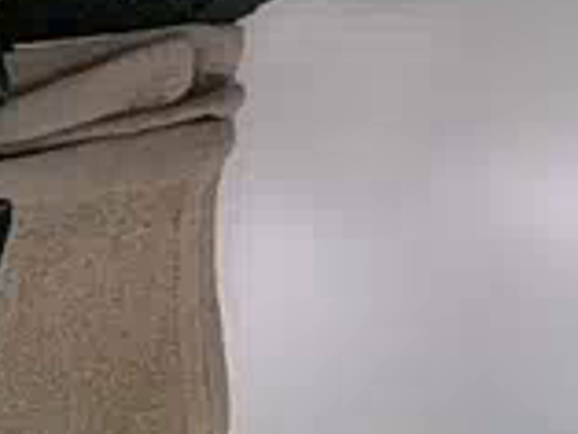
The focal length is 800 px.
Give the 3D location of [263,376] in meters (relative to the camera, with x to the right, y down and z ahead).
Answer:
(-0.013, 0.082, 0.421)

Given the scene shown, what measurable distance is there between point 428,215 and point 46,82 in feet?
0.823

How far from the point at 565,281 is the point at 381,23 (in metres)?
0.290

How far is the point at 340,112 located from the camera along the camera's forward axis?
357mm

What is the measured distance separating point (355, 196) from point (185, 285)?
121 millimetres

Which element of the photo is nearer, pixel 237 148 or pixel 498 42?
pixel 237 148

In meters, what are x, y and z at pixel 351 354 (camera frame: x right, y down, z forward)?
(0.035, 0.076, 0.457)

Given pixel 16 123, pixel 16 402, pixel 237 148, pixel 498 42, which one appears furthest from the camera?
pixel 498 42

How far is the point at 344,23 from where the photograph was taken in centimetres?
33.3

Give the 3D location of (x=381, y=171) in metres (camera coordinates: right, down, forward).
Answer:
(0.045, -0.023, 0.393)

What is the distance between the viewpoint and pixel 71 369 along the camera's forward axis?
0.287m

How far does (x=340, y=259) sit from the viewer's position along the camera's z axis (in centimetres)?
40.9

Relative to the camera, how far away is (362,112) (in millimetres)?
365

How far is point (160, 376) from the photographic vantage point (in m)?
0.305

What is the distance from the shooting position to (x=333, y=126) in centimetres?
35.9

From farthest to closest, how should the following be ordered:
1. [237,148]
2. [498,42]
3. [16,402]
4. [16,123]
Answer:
[498,42], [237,148], [16,402], [16,123]

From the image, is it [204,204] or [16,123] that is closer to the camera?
[16,123]

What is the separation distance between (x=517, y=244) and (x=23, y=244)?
330mm

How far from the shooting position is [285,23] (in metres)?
0.316

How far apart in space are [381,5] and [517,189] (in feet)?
0.576

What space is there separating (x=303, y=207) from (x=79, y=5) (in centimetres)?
17.7

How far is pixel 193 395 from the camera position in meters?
0.314

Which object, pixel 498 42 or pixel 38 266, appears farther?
pixel 498 42
